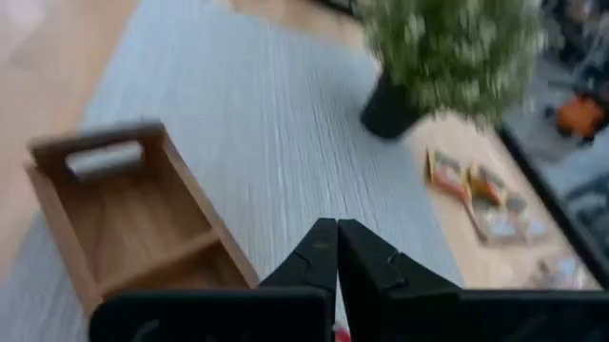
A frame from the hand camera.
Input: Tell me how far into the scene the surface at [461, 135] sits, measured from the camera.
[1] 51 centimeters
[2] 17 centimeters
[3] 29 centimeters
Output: 1
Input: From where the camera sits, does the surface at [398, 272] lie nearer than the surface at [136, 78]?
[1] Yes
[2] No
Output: 1
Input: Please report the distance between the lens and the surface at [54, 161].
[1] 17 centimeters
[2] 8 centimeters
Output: 1
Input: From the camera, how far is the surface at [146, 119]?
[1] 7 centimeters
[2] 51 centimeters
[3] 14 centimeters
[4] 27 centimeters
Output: 4
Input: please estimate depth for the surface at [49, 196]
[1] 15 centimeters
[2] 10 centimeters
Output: 1
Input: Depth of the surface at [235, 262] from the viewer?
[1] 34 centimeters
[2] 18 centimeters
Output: 2
